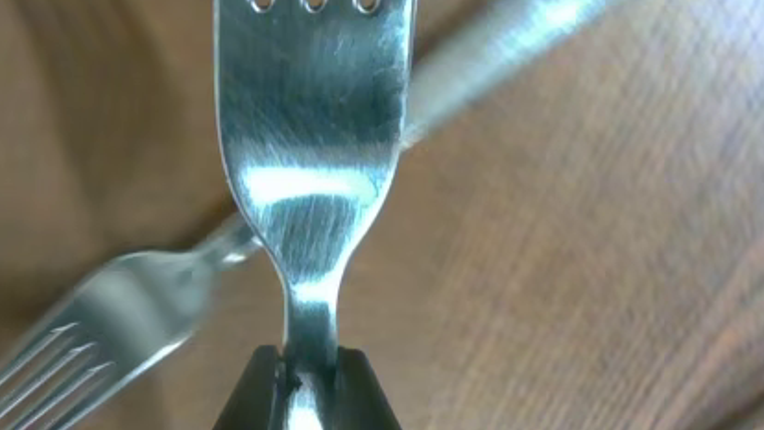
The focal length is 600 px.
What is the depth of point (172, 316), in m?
0.150
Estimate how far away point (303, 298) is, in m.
0.088
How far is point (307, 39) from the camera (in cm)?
8.1
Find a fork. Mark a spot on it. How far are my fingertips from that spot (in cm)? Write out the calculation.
Where the fingertips would meet: pixel (303, 378), depth ≈ 9.5 cm
Fork: pixel (312, 59), depth ≈ 8.2 cm
Ahead = object depth − fingertip depth = 8.2 − 9.5 = -1.3 cm
Right of the fingertips ≈ 0.1 cm
Down from the fingertips ≈ -4.8 cm
Total distance = √(ahead² + right² + down²) = √((-1.3)² + 0.1² + (-4.8)²) = 5.0 cm
